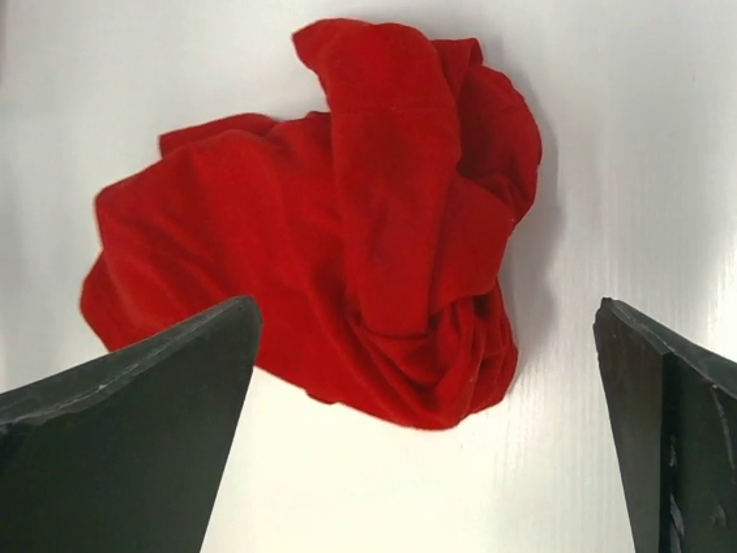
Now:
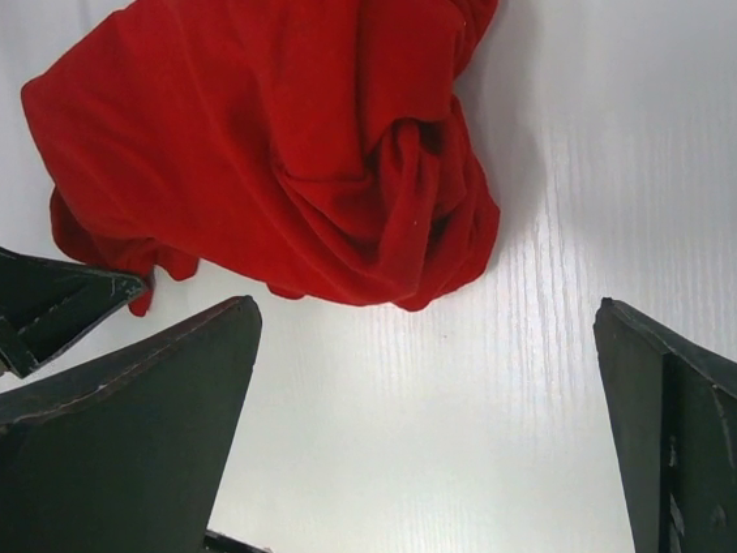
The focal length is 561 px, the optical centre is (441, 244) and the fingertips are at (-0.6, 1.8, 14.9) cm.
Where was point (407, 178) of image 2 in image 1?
[466, 344]
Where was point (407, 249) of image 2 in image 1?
[461, 398]
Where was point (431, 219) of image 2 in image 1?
[478, 372]
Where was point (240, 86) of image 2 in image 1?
[328, 250]
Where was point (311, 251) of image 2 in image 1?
[375, 385]
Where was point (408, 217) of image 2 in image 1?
[465, 375]
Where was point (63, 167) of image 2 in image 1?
[128, 273]
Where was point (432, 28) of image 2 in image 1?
[494, 229]
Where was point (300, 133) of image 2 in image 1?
[384, 301]
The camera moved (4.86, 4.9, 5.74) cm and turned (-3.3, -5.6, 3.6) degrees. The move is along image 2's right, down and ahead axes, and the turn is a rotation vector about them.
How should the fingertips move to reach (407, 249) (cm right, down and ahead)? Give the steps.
In image 1: (461, 398)
Lens distortion: small
With the camera's turn undone = (461, 398) rotated by (3.3, 5.6, -3.6) degrees = (524, 362)
Disparity in x = 524 - 407 = 117 px
Pixels from centre = 524 - 441 = 83 px
Depth = (focal length * move right - pixels from centre * move ahead) / disparity = (561 * 4.86 - 83 * 5.74) / 117 = (2726.46 - 476.42) / 117 = 2250.04 / 117 = 19.2 cm
Right of the camera = (x - centre x) * depth / focal length = (407 - 441) * 19.2 / 561 = -1.2 cm
Down from the camera = (y - centre y) * depth / focal length = (249 - 244) * 19.2 / 561 = 0.2 cm
Offset = (right, down, depth) - fingertips = (-1.2, 0.2, 19.2) - (-0.6, 1.8, 14.9) = (-0.6, -1.6, 4.3) cm
If I closed now, would that point be between the fingertips? no
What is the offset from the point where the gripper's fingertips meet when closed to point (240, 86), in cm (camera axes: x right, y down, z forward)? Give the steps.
In image 1: (328, 250)
Lens distortion: small
With the camera's turn undone = (328, 250) rotated by (3.3, 5.6, -3.6) degrees = (384, 223)
Disparity in x = 384 - 240 = 144 px
Pixels from centre = 384 - 441 = -57 px
Depth = (focal length * move right - pixels from centre * move ahead) / disparity = (561 * 4.86 - (-57) * 5.74) / 144 = (2726.46 - (-327.18)) / 144 = 3053.64 / 144 = 21.2 cm
Right of the camera = (x - centre x) * depth / focal length = (240 - 441) * 21.2 / 561 = -7.6 cm
Down from the camera = (y - centre y) * depth / focal length = (86 - 244) * 21.2 / 561 = -6.0 cm
Offset = (right, down, depth) - fingertips = (-7.6, -6.0, 21.2) - (-0.6, 1.8, 14.9) = (-7.0, -7.8, 6.3) cm
If I closed now, would that point be between the fingertips? no
